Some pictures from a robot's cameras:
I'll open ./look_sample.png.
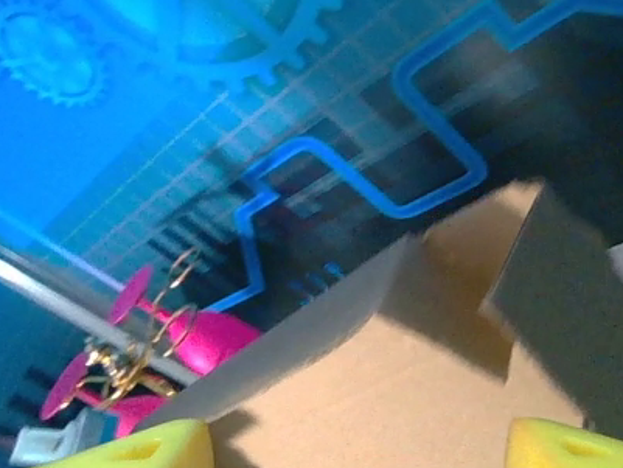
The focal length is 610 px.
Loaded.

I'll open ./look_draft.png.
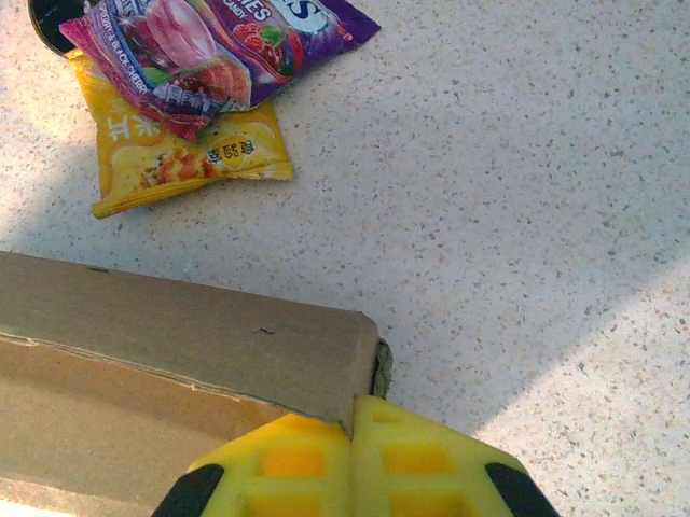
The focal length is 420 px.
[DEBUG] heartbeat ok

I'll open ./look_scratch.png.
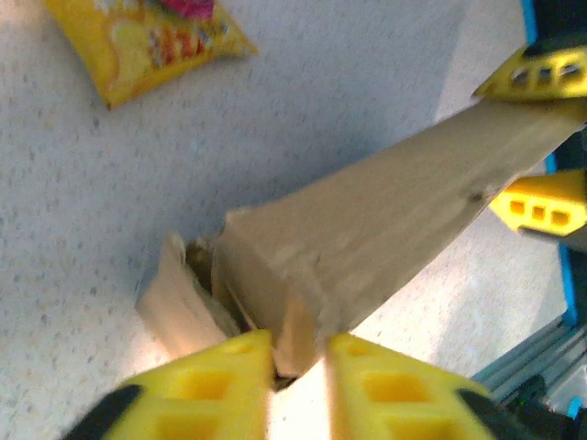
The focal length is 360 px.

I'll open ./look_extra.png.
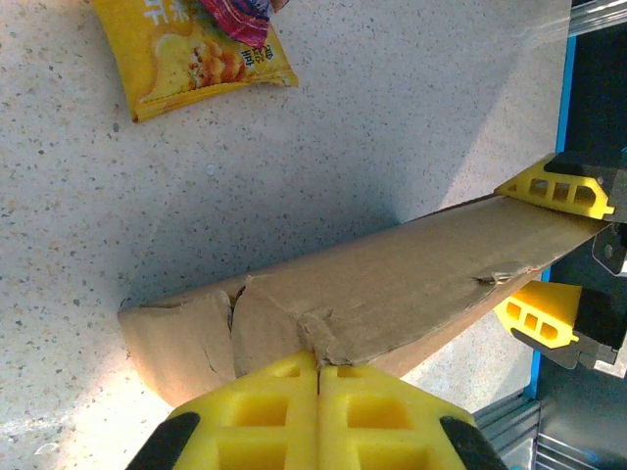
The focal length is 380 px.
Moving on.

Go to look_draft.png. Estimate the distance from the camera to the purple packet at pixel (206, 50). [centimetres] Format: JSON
{"result_cm": 26.1}
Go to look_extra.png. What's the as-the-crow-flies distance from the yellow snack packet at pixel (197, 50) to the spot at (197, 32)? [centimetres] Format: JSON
{"result_cm": 1.1}
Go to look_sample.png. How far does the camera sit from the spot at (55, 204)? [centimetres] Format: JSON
{"result_cm": 81.7}
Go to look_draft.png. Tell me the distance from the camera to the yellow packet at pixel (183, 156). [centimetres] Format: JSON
{"result_cm": 27.7}
